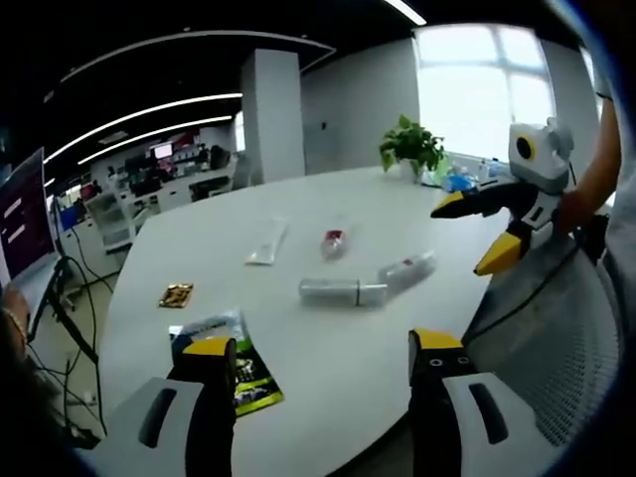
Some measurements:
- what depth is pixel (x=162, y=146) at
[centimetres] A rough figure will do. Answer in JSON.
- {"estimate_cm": 345}
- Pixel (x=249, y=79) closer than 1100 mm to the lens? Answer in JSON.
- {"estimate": false}
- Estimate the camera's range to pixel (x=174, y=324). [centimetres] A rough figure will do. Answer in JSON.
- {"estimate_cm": 24}
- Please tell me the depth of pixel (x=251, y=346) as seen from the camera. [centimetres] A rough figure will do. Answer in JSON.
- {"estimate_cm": 22}
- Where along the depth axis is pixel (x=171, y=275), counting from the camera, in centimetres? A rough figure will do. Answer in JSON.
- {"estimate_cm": 36}
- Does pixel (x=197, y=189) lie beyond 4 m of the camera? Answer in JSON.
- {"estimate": false}
